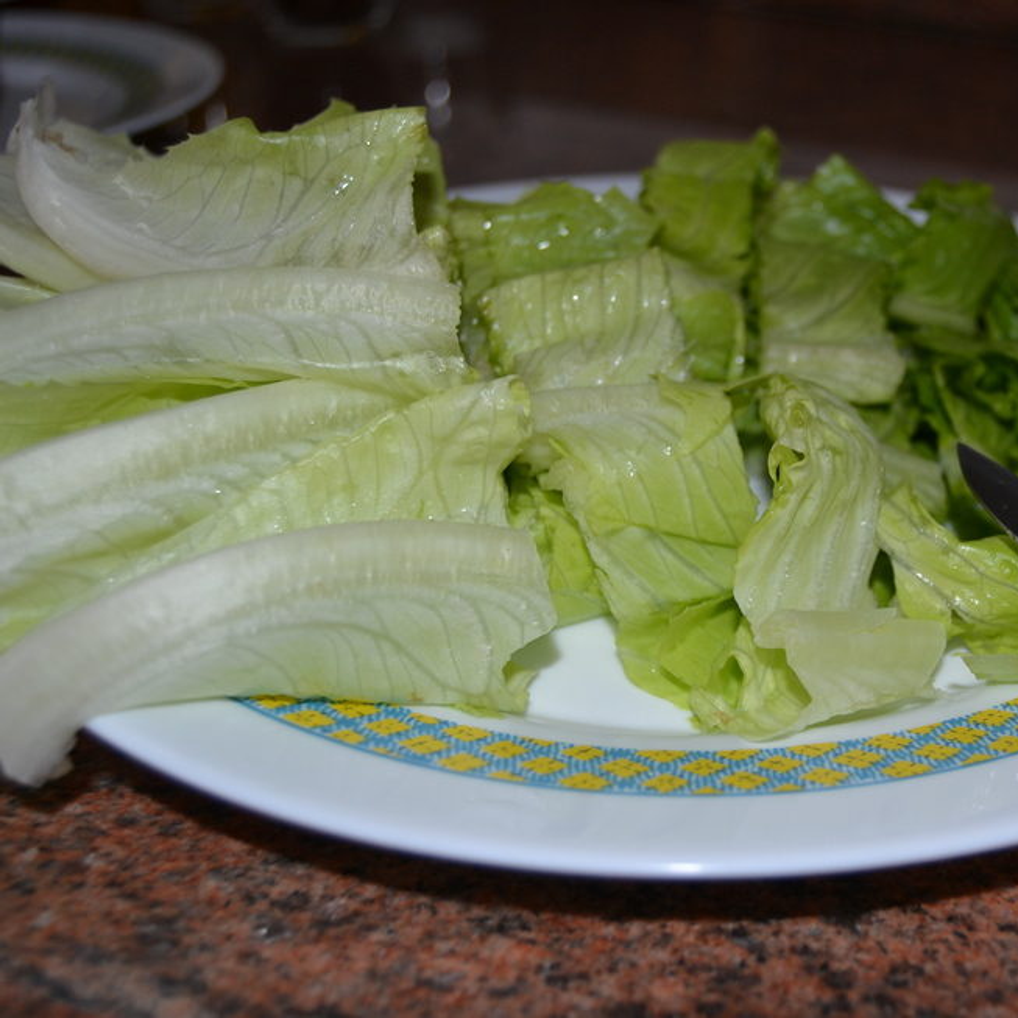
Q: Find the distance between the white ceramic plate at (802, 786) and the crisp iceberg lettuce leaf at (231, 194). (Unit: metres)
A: 0.17 m
